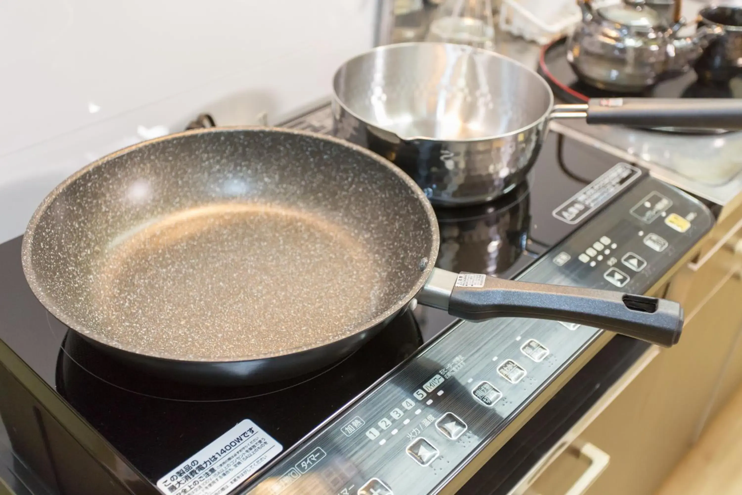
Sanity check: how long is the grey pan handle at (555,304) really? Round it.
About 17 centimeters.

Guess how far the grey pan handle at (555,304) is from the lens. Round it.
Close to 71 centimeters.

